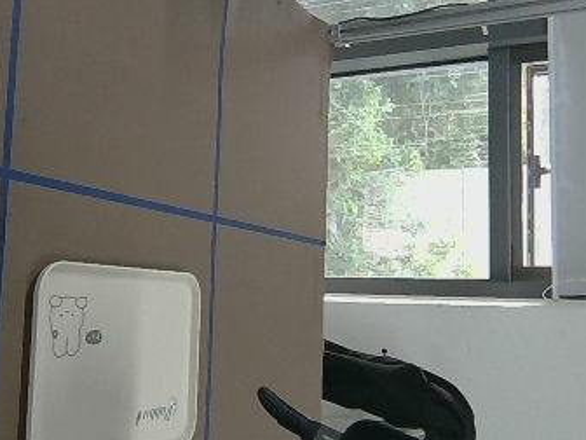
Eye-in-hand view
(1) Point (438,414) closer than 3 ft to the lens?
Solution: Nope.
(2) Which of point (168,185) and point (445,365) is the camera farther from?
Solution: point (445,365)
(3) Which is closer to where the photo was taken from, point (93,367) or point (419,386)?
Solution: point (93,367)
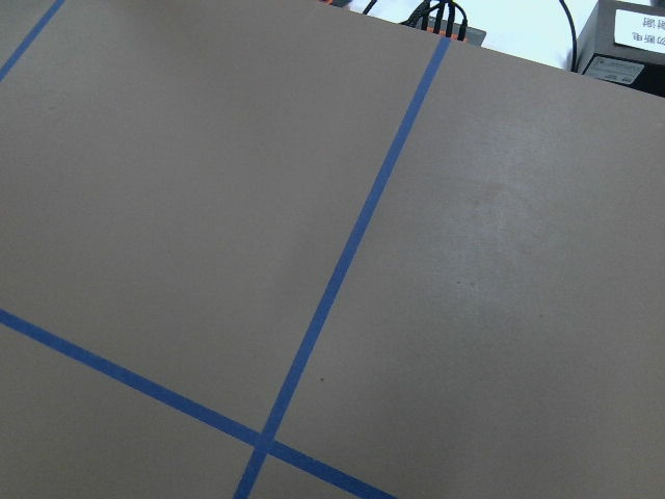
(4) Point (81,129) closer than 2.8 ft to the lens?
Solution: Yep.
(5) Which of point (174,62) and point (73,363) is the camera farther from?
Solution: point (174,62)
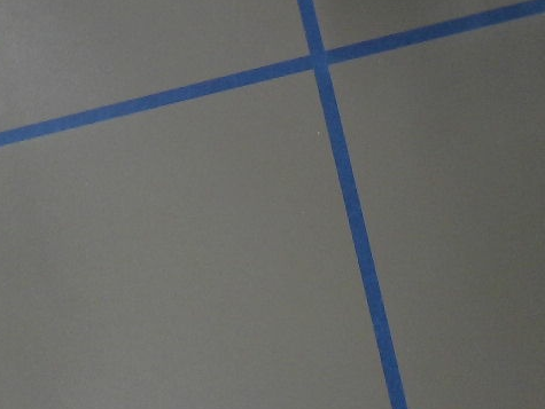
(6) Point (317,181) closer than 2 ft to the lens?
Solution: Yep.
